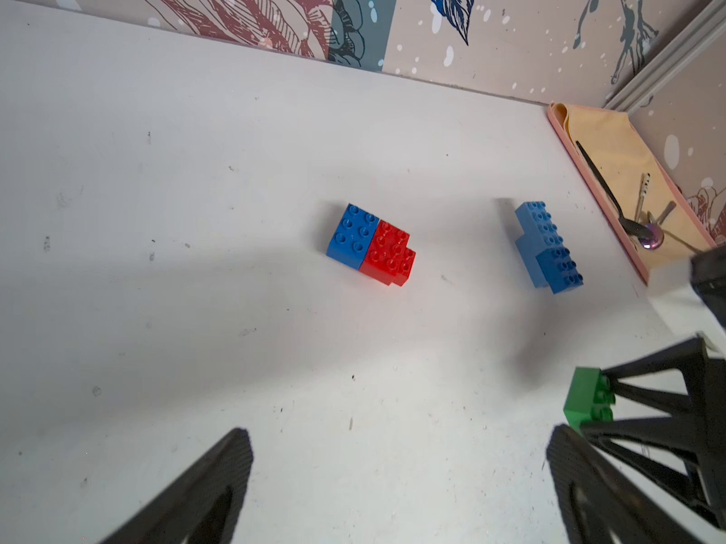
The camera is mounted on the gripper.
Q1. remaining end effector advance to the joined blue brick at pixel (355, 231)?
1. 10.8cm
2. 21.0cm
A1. 2

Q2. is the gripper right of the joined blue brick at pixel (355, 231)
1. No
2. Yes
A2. 2

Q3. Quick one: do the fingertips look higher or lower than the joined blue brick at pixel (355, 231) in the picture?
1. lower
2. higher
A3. 1

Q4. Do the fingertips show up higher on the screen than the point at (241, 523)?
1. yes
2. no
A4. 1

